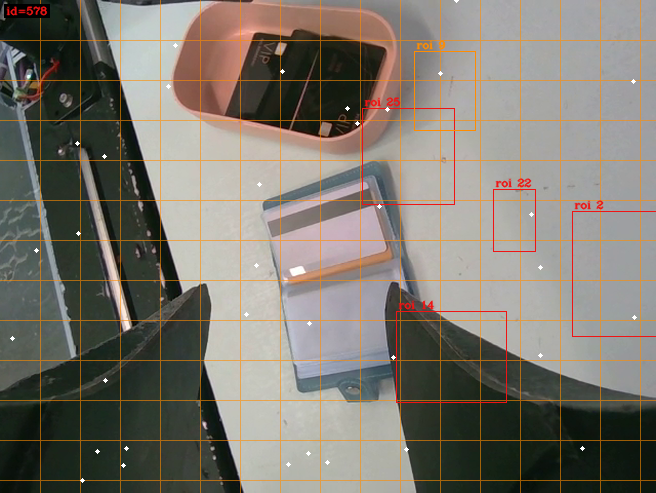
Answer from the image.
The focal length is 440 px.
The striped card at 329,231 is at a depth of 34.2 centimetres.
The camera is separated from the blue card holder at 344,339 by 33.0 centimetres.
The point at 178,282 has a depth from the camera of 40.2 centimetres.
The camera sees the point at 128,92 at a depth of 44.4 centimetres.
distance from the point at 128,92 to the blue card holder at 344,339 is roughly 33.5 centimetres
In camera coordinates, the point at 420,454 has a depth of 10.8 centimetres.
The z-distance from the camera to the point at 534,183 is 31.4 centimetres.
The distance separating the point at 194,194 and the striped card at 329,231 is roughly 14.3 centimetres.
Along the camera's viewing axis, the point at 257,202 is 38.0 centimetres out.
